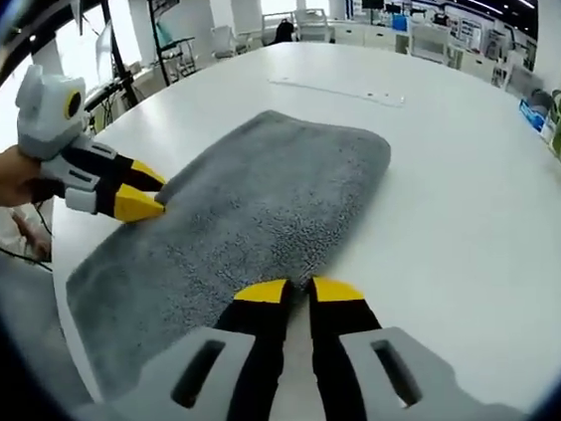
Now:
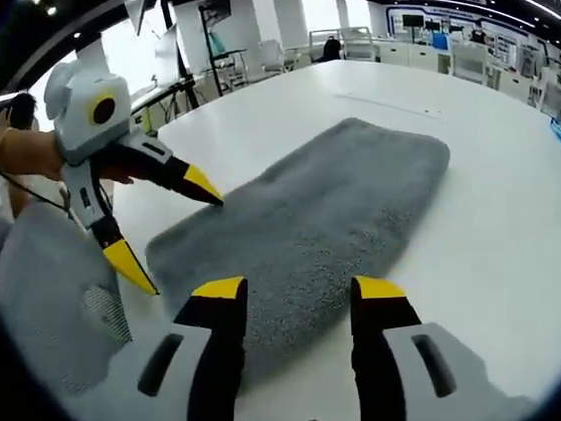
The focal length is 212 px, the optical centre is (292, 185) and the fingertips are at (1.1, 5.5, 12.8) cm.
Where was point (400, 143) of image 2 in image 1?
[324, 139]
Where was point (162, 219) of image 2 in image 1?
[82, 248]
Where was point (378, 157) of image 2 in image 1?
[296, 156]
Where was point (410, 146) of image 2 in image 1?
[337, 141]
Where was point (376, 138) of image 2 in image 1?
[294, 134]
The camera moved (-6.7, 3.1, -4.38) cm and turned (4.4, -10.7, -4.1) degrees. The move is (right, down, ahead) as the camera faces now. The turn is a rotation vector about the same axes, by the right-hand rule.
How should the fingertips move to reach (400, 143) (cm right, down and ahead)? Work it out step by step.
In image 1: (324, 139)
Lens distortion: too large to triangulate
Depth ≈ 24.9 cm
Right of the camera ≈ 14.2 cm
Down from the camera ≈ -5.5 cm
Offset = (right, down, depth) − fingertips = (14.2, -5.5, 24.9) − (1.1, 5.5, 12.8) = (13.1, -11.0, 12.1) cm
Is that point where the fingertips would close? no
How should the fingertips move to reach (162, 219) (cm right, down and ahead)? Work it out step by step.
In image 1: (82, 248)
Lens distortion: too large to triangulate
Depth ≈ 25.0 cm
Right of the camera ≈ -18.0 cm
Down from the camera ≈ 4.7 cm
Offset = (right, down, depth) − fingertips = (-18.0, 4.7, 25.0) − (1.1, 5.5, 12.8) = (-19.1, -0.8, 12.2) cm
Is that point where the fingertips would close? no
